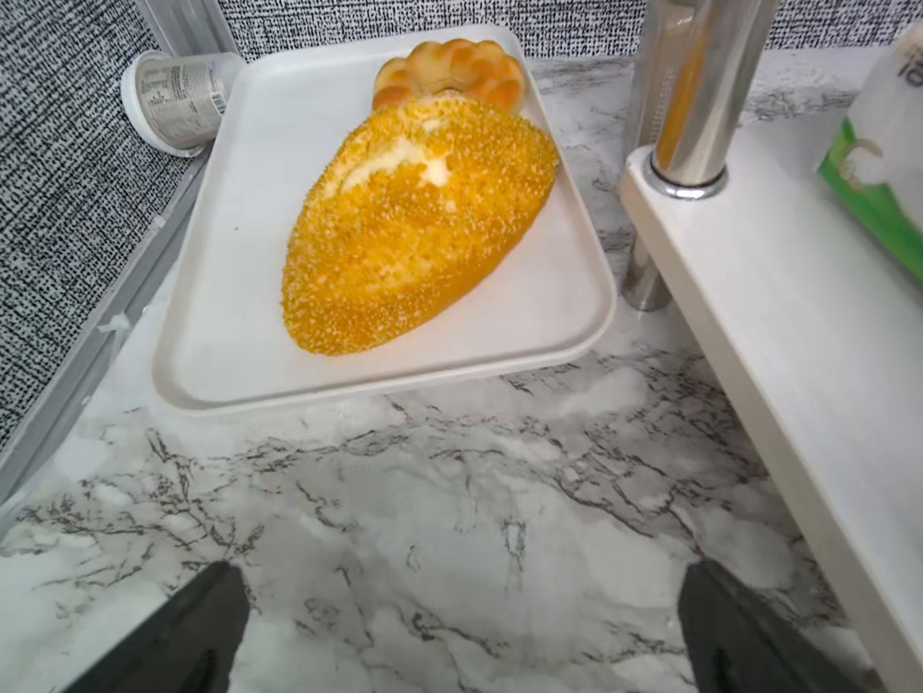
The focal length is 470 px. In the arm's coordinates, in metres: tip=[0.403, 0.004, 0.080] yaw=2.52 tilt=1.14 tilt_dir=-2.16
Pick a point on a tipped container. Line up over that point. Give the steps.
Tipped container: pixel (176, 99)
Spot straight below the gripper: (469, 630)
Offset right in the picture ≈ -0.207 m
Offset up in the picture ≈ 0.311 m
Picture right, in the arm's axes = (cos(yaw), sin(yaw)) = (cos(2.52), sin(2.52)) = (-0.813, 0.582)
Picture up, in the arm's axes = (-sin(yaw), cos(yaw)) = (-0.582, -0.813)
Move = offset right * picture right + offset up * picture up = -0.207 * (-0.813, 0.582) + 0.311 * (-0.582, -0.813) = (-0.013, -0.373) m
Goal = tip + move = (0.403, 0.004) + (-0.013, -0.373) = (0.390, -0.369) m
Length of the move = sqrt((-0.013)^2 + (-0.373)^2) = 0.373 m
Lined up before the move (within 0.02 m)? 0.373 >= 0.02, so no
